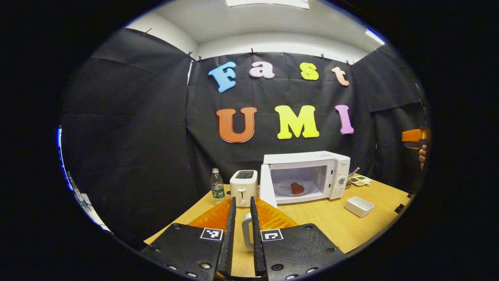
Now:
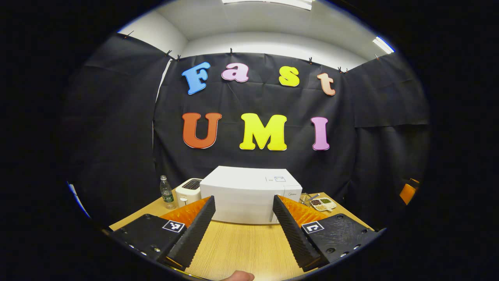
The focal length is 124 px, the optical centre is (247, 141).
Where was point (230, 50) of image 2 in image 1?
[251, 50]
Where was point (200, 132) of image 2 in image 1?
[237, 127]
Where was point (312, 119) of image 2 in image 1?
[335, 107]
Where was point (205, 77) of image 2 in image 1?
[233, 75]
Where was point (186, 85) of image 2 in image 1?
[215, 84]
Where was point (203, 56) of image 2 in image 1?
[226, 56]
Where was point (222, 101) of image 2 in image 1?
[254, 96]
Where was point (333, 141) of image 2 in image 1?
[355, 125]
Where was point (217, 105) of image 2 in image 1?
[250, 100]
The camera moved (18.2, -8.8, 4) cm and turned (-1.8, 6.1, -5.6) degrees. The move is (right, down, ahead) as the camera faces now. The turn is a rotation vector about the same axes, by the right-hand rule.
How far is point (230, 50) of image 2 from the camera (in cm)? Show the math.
Same point in image 1: (251, 50)
Lens distortion: too large to triangulate
Depth ≈ 80.9 cm
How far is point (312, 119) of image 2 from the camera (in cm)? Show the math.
Same point in image 1: (335, 107)
Lens distortion: too large to triangulate
Depth ≈ 82.0 cm
